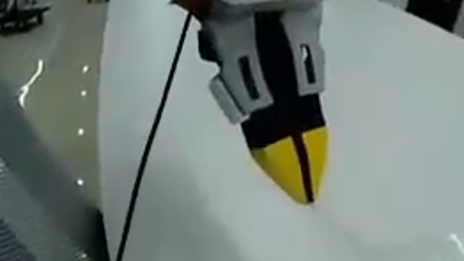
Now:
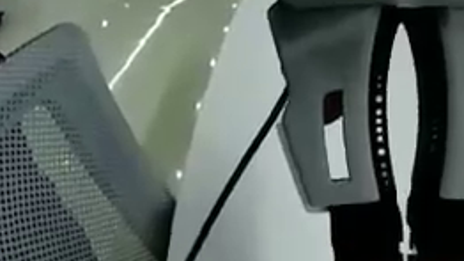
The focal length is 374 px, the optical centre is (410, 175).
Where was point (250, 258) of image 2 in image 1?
[177, 229]
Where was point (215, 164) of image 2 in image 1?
[128, 174]
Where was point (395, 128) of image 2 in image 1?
hidden
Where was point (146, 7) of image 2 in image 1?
[9, 93]
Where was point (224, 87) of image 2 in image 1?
[115, 118]
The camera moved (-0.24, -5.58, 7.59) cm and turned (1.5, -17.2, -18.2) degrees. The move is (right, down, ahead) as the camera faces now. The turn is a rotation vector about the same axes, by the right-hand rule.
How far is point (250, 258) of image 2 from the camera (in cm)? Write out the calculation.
Match in image 1: (177, 229)
Lens distortion: too large to triangulate
Estimated depth: about 24.7 cm
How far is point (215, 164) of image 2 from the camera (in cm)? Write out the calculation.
Match in image 1: (128, 174)
Lens distortion: too large to triangulate
Estimated depth: about 29.3 cm
